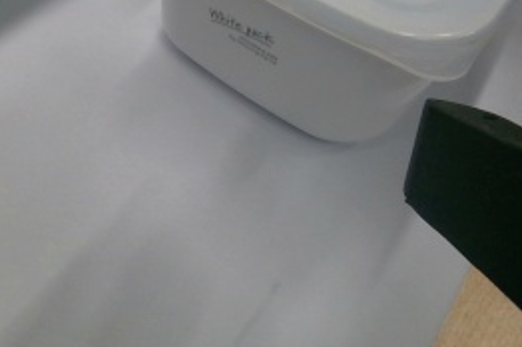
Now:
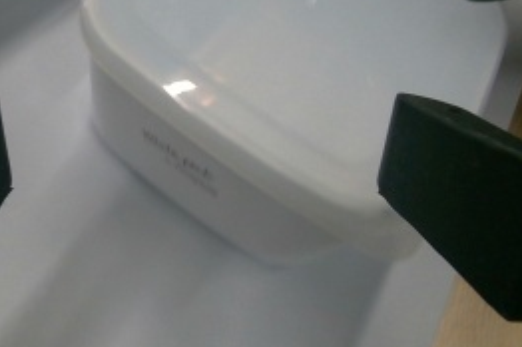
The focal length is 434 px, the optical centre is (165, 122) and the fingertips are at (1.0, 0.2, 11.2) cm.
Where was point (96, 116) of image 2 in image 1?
[165, 18]
